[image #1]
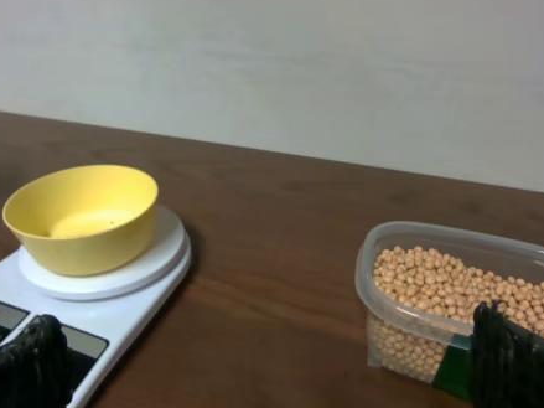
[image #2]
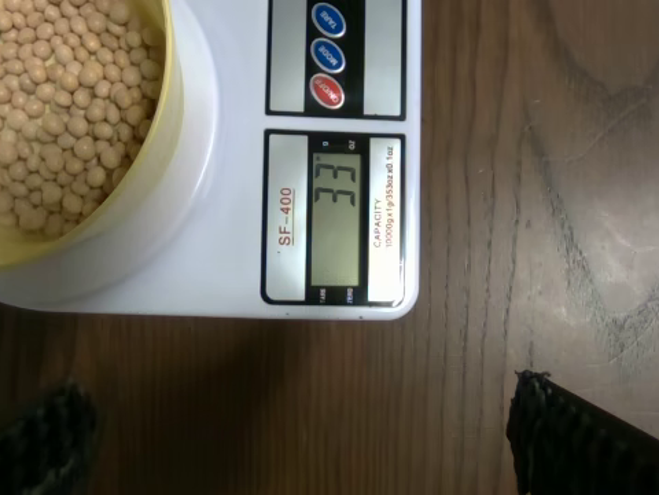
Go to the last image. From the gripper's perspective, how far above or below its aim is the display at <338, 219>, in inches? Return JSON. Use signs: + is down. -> {"down_in": -0.2}
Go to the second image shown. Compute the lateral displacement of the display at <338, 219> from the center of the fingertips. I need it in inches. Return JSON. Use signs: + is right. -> {"right_in": 0.6}
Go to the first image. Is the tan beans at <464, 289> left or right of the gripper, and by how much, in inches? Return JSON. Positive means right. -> {"right_in": 5.5}
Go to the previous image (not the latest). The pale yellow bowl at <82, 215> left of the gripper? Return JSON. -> {"value": true}
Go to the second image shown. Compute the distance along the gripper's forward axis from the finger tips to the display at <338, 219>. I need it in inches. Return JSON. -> {"value_in": 3.6}
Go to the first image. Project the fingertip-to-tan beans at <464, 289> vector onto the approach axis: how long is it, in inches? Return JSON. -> {"value_in": 6.4}
